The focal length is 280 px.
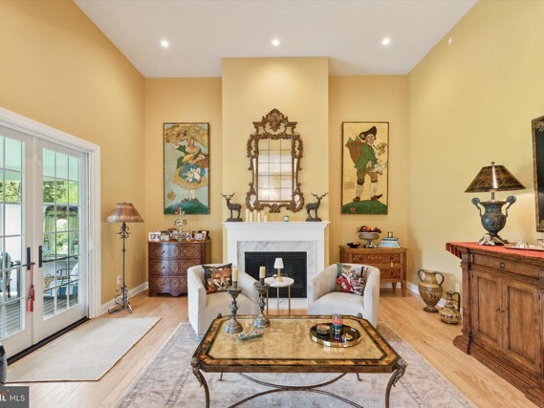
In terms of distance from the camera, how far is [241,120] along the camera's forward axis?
16.5ft

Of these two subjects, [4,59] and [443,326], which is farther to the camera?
[443,326]

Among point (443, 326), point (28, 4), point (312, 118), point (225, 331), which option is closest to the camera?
point (225, 331)

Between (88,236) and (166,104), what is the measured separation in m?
3.03

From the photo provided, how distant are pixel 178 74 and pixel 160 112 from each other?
0.83 meters

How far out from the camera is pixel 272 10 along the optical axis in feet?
12.6

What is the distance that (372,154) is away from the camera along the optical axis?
554 centimetres

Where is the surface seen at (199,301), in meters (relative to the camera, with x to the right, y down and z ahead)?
(-0.82, 1.10, 3.19)

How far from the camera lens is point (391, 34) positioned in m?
4.41

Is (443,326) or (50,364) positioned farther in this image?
(443,326)

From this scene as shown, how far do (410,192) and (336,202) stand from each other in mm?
1426

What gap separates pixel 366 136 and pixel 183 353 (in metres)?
4.77

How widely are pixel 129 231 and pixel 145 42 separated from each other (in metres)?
3.13

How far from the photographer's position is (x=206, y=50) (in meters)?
4.74

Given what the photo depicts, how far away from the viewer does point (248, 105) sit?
16.5 ft

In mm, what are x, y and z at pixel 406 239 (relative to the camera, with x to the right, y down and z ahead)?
(2630, 692, 5577)

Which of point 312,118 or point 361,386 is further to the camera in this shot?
point 312,118

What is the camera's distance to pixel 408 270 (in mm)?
5495

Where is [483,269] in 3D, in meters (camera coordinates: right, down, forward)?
(2.10, 0.66, 2.85)

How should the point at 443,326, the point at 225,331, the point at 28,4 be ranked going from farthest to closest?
the point at 443,326 → the point at 28,4 → the point at 225,331

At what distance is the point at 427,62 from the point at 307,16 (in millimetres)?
2346

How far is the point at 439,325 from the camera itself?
148 inches

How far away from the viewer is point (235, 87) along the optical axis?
5.01m
